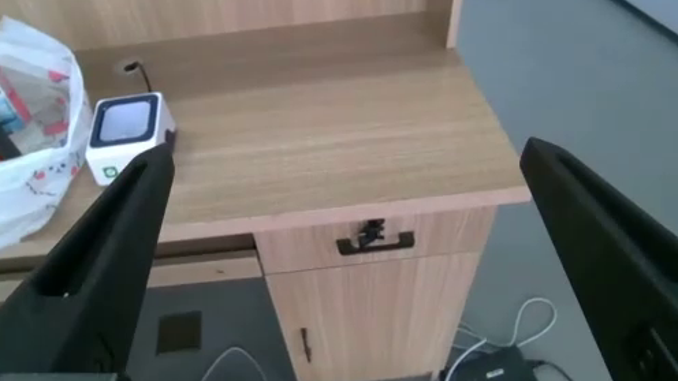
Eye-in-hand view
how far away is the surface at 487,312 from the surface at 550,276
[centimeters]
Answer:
about 23.6 cm
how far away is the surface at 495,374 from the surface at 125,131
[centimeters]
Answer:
about 104.7 cm
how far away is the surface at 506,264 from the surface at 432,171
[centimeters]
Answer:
about 92.4 cm
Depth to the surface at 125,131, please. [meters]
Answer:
about 0.564 m
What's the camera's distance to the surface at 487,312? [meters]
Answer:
about 1.295 m
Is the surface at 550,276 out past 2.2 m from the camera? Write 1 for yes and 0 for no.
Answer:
0
